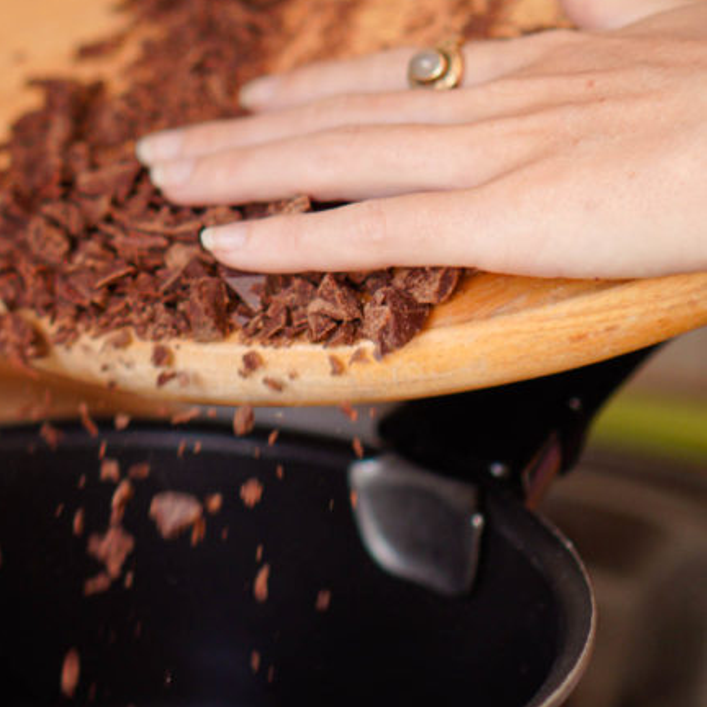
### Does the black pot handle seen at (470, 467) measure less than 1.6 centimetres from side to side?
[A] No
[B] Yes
[A]

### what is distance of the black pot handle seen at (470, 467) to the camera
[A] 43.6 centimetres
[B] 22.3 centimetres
[A]

